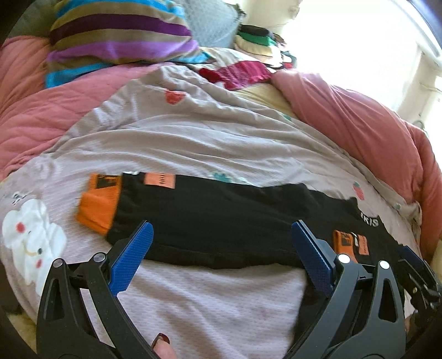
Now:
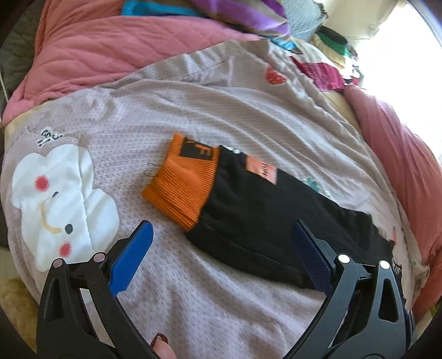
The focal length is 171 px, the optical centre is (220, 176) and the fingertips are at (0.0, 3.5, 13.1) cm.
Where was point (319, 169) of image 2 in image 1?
[226, 161]
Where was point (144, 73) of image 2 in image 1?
[70, 133]
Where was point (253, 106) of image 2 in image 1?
[151, 132]
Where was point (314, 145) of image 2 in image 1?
[216, 142]
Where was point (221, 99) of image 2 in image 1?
[123, 135]
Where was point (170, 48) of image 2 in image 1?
[84, 106]
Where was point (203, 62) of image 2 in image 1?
[111, 109]
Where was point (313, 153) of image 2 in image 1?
[217, 149]
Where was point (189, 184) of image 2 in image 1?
[101, 206]
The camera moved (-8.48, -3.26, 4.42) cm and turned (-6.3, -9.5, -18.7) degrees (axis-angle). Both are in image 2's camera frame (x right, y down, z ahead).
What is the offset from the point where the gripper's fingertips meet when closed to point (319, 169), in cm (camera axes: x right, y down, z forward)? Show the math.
In image 1: (226, 161)
Lens distortion: too large to triangulate
Depth ≈ 24.2 cm
Right of the camera ≈ 15.9 cm
Down from the camera ≈ -1.2 cm
Offset = (right, down, depth) − fingertips = (15.9, -1.2, 24.2) − (0.0, 3.5, 13.1) = (15.9, -4.7, 11.1) cm
Between the fingers? no
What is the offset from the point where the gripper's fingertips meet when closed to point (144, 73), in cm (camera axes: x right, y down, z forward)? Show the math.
In image 1: (70, 133)
Lens distortion: too large to triangulate
Depth ≈ 19.0 cm
Right of the camera ≈ -10.8 cm
Down from the camera ≈ -14.5 cm
Offset = (right, down, depth) − fingertips = (-10.8, -14.5, 19.0) − (0.0, 3.5, 13.1) = (-10.8, -18.0, 5.9) cm
Between the fingers? no
